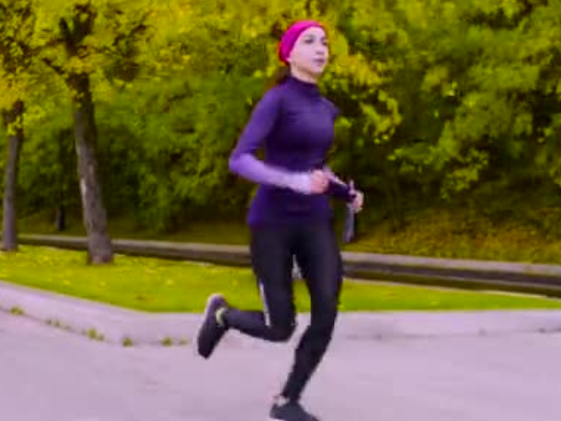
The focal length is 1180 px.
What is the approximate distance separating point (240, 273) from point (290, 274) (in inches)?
550

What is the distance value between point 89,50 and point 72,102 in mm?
1250

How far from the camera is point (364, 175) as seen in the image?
3825 cm

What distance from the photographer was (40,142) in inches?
1836

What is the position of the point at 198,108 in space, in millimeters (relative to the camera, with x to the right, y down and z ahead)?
(-2276, -2824, 32541)

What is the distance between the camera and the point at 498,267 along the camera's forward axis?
92.3 ft

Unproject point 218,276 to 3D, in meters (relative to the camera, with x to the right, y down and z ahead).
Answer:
(-1.04, 1.11, 19.92)

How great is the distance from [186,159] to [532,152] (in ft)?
43.7

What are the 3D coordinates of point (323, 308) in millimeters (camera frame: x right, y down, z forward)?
(234, 536, 6474)

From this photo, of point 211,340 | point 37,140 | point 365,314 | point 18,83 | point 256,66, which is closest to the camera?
point 211,340

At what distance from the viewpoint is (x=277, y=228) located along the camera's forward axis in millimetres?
6486

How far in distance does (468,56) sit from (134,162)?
66.4 feet

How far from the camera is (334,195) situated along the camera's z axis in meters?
6.54

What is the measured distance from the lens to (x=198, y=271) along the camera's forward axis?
21.5 metres

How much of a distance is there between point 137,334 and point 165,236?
3582 cm

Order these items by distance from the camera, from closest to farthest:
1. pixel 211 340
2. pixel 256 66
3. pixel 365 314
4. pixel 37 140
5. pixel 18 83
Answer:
pixel 211 340, pixel 365 314, pixel 18 83, pixel 256 66, pixel 37 140

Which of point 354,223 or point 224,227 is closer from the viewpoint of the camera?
point 354,223

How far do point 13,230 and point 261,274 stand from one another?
2367 centimetres

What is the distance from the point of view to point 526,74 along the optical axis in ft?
89.7

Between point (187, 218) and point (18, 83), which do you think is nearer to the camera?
point (18, 83)

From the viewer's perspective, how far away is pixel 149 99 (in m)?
35.6

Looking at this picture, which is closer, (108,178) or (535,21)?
(535,21)

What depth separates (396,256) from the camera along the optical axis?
3156 cm
